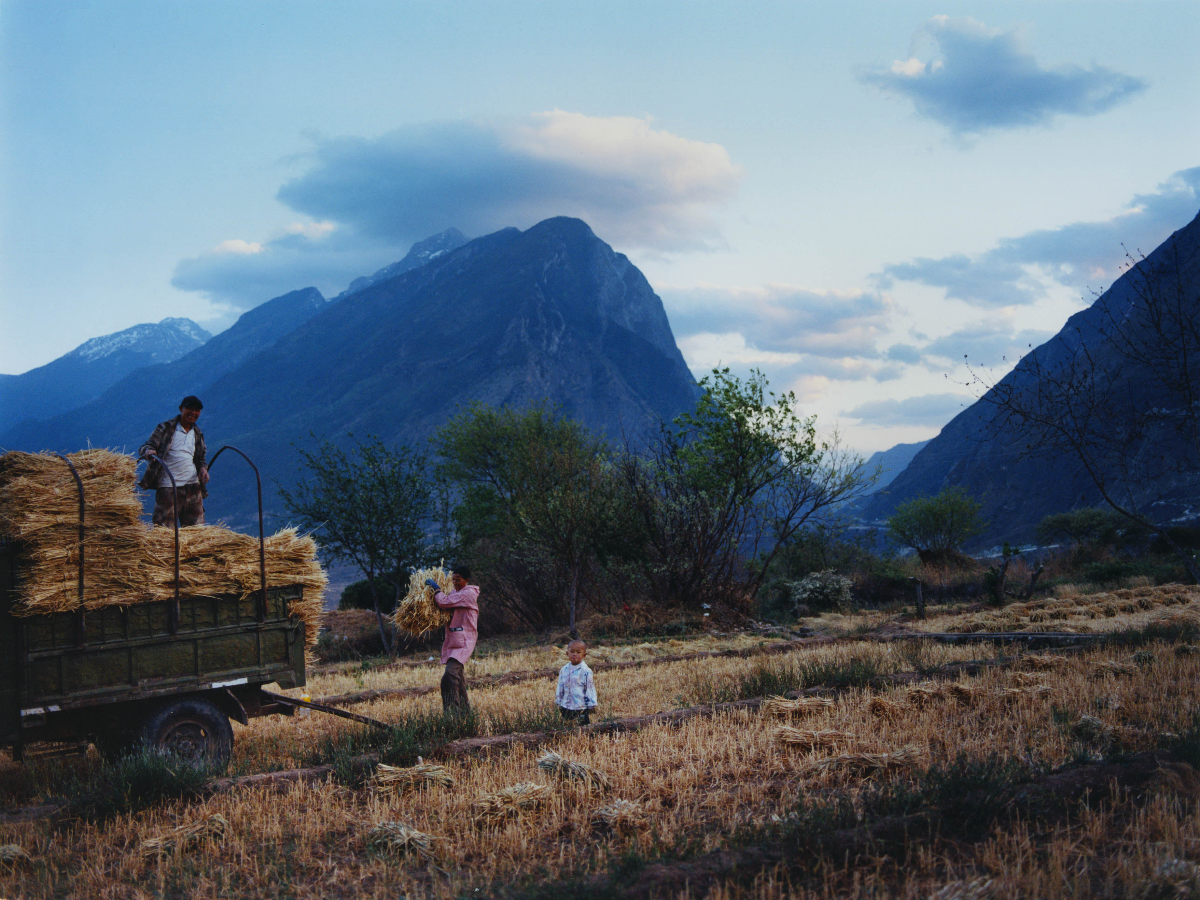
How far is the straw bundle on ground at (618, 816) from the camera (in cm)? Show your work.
Opposite edges: (591, 817), (644, 817)
Actual size ~ 36.8 cm
Size in pixels = 644 - 591 = 53 px
Focal length ~ 790 px
Distance from the camera = focal length * actual size / size in pixels = 790 * 36.8 / 53 = 548.5 cm
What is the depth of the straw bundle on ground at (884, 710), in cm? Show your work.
Opposite edges: (868, 703), (903, 715)
Actual size ~ 37.7 cm
Size in pixels = sqrt((903 - 868)**2 + (715 - 703)**2) = 37 px
Distance from the camera = focal length * actual size / size in pixels = 790 * 37.7 / 37 = 804.9 cm
